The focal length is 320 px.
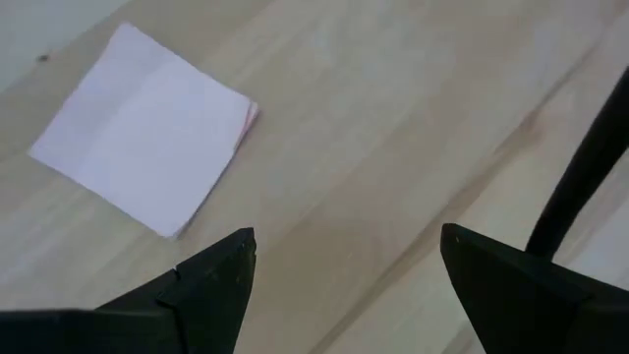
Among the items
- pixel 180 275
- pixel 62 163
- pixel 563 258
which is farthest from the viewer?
pixel 563 258

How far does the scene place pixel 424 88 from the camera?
17.1 centimetres

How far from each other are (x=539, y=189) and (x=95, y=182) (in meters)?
0.222

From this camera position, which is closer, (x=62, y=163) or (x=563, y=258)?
(x=62, y=163)

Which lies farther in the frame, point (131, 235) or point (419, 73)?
point (419, 73)

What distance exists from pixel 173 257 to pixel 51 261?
0.171ft

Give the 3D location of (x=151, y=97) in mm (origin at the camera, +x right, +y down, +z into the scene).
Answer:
(-79, -39, 151)

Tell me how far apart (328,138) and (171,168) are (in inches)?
3.02

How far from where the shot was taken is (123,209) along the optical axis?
14.3cm

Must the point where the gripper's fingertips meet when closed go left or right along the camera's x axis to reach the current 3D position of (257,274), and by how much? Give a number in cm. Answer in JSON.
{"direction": "left", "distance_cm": 3.8}

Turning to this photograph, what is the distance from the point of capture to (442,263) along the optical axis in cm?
15.9

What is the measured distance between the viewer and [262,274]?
0.488 feet

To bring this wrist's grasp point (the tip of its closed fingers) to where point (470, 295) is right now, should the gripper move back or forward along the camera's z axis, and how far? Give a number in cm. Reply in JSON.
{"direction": "back", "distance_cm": 2.1}

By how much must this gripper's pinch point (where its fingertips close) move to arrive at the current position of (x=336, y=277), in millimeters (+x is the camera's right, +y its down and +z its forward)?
(-1, 28, 43)

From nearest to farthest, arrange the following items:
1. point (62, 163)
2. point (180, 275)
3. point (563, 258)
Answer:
point (180, 275) < point (62, 163) < point (563, 258)

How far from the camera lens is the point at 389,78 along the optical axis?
0.169m

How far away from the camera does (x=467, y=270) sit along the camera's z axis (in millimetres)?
89

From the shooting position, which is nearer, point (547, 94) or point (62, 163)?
point (62, 163)

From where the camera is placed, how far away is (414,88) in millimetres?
170

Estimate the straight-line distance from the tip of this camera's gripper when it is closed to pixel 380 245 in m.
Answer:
0.053

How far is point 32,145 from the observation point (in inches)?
5.71

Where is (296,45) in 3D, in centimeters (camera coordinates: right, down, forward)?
(-1.1, -7.0, 16.6)

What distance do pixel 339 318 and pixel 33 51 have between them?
0.193 metres

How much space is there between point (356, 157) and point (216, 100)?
7.4 cm

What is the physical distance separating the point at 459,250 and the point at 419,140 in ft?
0.278

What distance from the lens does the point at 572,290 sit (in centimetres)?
6.1

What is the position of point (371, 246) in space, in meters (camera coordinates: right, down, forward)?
(0.027, 0.032, 0.156)
